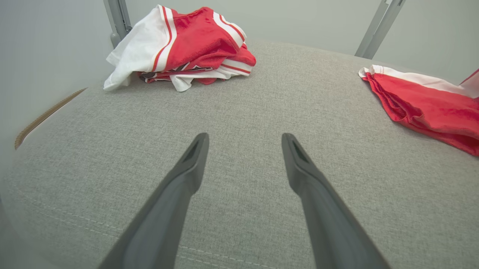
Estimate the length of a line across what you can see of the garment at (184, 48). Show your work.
Physical size ≈ 19.3 cm
Endpoints: (116, 47), (246, 49)
Size in the image = √((246 − 116)² + (49 − 47)²) = 130 px
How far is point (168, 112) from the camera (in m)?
0.223
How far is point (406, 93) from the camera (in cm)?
25.0
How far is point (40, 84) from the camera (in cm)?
44.6
